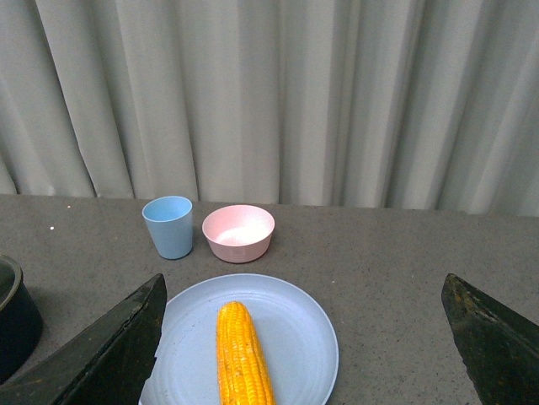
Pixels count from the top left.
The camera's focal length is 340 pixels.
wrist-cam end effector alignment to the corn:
36 mm left, 232 mm down.
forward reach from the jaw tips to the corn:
128 mm.
